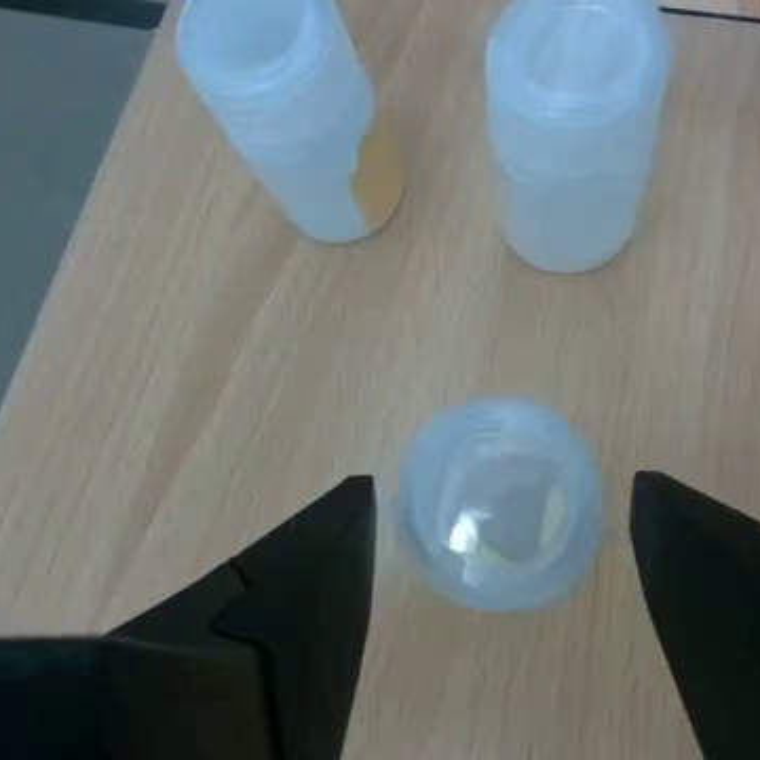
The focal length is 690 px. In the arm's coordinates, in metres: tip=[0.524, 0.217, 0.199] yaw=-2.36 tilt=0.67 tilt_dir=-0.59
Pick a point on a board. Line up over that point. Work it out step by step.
Board: at (180, 381)
Spot straight below the gripper: (517, 535)
Gap right in the picture ≈ -0.084 m
Gap up in the picture ≈ 0.040 m
Picture right, in the arm's axes = (cos(yaw), sin(yaw)) = (cos(-2.36), sin(-2.36)) = (-0.710, -0.704)
Picture up, in the arm's axes = (-sin(yaw), cos(yaw)) = (0.704, -0.710)
Move = gap right × picture right + gap up × picture up = -0.084 × (-0.710, -0.704) + 0.040 × (0.704, -0.710) = (0.088, 0.031) m
Target = tip + move = (0.524, 0.217) + (0.088, 0.031) = (0.612, 0.248) m
Length of the move = √(0.088² + 0.031²) = 0.093 m
Lined up to begin with (within 0.02 m)? 0.093 ≥ 0.02, so no
